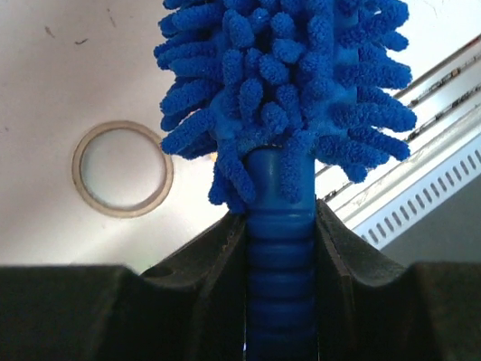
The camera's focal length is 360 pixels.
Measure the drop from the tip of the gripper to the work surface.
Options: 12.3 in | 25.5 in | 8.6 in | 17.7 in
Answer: 8.6 in
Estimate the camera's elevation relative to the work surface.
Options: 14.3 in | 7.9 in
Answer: 14.3 in
